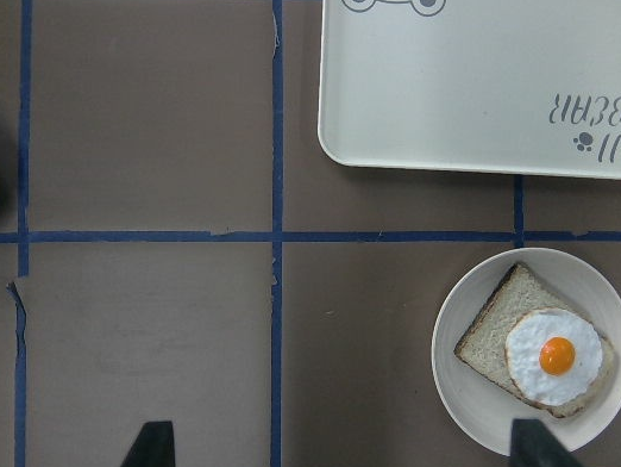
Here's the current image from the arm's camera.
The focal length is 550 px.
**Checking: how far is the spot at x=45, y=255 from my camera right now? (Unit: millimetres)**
515 mm

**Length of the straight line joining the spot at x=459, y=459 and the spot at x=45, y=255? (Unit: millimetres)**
443 mm

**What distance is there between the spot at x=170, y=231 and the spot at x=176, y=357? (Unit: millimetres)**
120 mm

